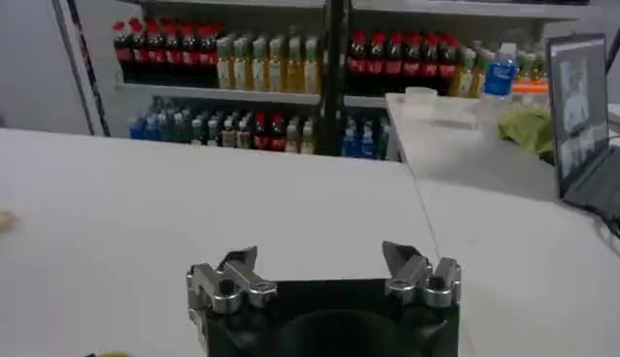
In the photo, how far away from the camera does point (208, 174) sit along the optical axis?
1.797 ft

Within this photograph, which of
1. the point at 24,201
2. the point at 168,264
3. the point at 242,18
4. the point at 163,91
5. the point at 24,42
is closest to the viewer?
the point at 168,264

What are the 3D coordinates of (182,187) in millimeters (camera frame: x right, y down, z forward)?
(-207, 4, 505)

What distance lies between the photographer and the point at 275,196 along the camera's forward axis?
0.494m

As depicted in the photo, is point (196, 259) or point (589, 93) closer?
point (196, 259)

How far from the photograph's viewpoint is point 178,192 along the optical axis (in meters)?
0.493

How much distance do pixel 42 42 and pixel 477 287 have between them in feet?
8.418

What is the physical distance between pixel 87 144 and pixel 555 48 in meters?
0.850

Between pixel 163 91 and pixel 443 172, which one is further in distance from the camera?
pixel 163 91

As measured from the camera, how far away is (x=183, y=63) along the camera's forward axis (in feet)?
4.322

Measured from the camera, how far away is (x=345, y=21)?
1.121 meters

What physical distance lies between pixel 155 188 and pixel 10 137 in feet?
1.369

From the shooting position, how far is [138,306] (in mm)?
308

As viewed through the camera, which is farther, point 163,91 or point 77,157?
point 163,91

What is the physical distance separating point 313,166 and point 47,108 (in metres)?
2.351

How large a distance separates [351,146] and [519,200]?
2.969ft

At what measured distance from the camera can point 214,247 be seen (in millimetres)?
386

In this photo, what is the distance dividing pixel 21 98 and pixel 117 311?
2560 mm

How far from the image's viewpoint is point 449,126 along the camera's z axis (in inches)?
33.17

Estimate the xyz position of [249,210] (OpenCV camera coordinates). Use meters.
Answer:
(-0.091, 0.037, 0.456)

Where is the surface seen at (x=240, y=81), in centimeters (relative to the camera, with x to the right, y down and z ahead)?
(-30.4, -42.7, 133.3)

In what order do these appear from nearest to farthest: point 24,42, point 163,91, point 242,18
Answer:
point 163,91
point 242,18
point 24,42

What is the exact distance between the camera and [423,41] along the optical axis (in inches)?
49.40
